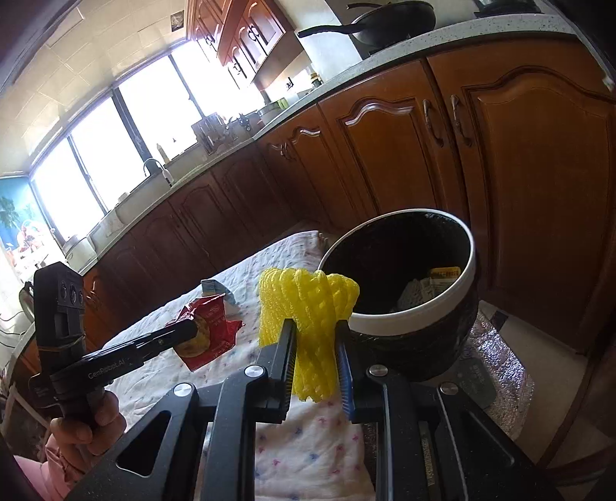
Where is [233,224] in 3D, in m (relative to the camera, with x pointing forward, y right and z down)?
(1.590, -0.557, -0.265)

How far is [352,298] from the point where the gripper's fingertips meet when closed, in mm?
29

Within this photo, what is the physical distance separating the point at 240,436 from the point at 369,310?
0.335 metres

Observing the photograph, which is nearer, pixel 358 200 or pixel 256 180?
pixel 358 200

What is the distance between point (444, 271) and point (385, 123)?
429 mm

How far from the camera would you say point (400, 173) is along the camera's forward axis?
60.2 centimetres

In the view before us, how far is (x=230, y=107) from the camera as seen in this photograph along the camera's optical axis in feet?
5.983

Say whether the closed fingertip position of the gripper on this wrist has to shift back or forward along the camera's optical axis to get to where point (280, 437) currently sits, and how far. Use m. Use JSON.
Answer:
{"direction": "forward", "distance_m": 0.034}

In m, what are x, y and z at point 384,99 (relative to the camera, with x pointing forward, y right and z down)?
(0.457, 0.174, -0.395)

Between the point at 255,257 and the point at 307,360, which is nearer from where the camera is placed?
the point at 307,360

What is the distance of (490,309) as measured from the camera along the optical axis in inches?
22.51

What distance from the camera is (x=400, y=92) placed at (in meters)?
0.404

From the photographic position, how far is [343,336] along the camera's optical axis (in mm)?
97

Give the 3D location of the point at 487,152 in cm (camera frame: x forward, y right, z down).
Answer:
(33.7, 34.7, -21.8)

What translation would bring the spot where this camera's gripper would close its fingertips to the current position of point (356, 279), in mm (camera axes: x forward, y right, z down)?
(217, 63, -11)

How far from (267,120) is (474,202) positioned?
1.652 metres

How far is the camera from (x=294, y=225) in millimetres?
1794

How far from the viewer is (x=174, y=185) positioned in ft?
4.393

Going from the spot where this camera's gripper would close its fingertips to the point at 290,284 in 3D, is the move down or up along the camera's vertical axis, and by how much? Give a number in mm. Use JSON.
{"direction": "up", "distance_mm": 25}

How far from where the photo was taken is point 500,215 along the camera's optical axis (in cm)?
39.5

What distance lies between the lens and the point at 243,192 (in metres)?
1.556

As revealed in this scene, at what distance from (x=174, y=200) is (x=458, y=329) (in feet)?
5.413

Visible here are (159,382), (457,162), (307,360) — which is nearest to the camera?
(307,360)

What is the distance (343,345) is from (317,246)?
1.209ft

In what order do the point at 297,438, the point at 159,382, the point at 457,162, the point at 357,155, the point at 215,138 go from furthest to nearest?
the point at 215,138, the point at 357,155, the point at 457,162, the point at 159,382, the point at 297,438

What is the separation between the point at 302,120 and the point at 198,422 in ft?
3.268

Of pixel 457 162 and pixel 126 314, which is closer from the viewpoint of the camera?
pixel 457 162
